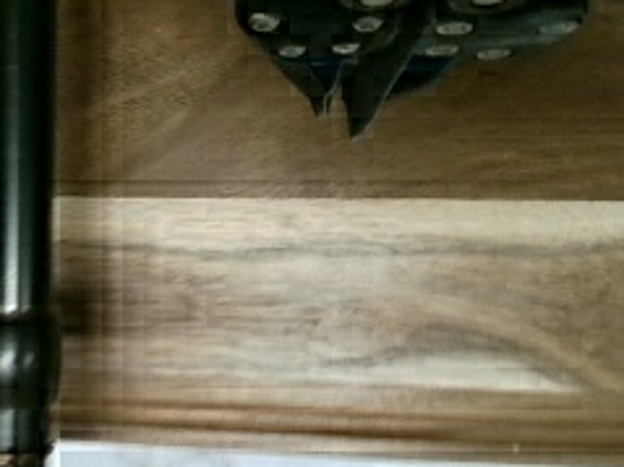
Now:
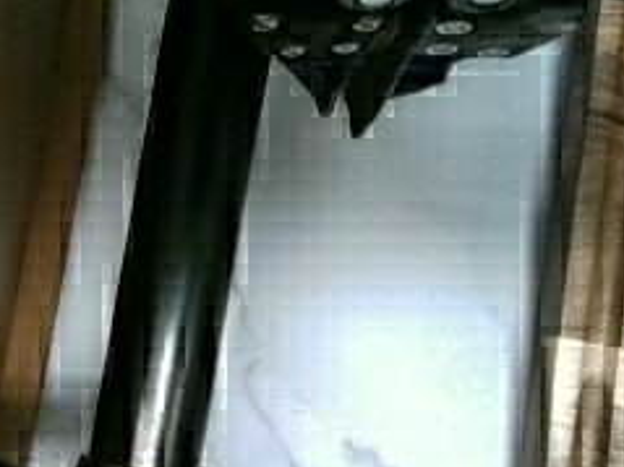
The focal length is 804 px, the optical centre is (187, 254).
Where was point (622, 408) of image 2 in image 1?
out of view
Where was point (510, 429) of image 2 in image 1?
out of view
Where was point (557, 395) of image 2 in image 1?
out of view
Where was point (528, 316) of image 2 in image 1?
out of view
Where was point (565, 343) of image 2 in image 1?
out of view
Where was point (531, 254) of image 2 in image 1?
out of view
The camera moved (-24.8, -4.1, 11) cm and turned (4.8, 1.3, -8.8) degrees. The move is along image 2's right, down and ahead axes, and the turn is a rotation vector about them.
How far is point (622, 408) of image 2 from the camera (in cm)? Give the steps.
Match in image 1: out of view, so can't triangulate
Estimated depth ≈ 19.9 cm
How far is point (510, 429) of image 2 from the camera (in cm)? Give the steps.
Match in image 1: out of view, so can't triangulate
Estimated depth ≈ 21.2 cm
